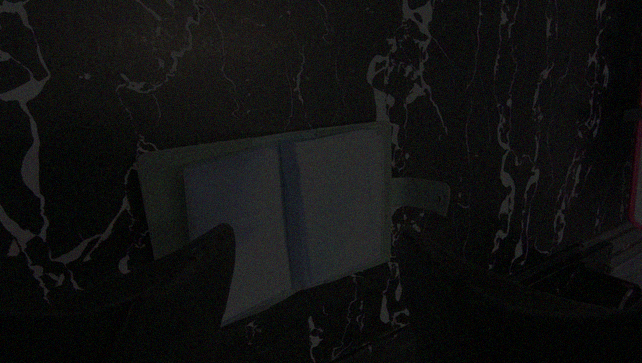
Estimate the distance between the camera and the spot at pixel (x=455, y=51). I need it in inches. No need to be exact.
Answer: 11 inches.
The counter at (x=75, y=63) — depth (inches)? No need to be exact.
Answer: 6 inches.
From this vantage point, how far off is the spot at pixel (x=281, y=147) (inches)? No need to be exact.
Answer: 8 inches.
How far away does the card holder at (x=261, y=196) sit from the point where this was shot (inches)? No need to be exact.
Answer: 8 inches.
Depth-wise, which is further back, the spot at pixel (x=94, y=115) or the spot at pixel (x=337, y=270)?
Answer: The spot at pixel (x=337, y=270).
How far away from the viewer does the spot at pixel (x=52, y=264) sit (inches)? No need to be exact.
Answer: 6 inches.
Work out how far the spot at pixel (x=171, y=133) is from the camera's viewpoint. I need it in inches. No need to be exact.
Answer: 7 inches.
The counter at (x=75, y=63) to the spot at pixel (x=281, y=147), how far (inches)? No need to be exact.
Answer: 4 inches.
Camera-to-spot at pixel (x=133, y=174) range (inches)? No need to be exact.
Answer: 7 inches.
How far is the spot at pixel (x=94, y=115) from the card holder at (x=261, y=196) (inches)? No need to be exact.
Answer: 4 inches.
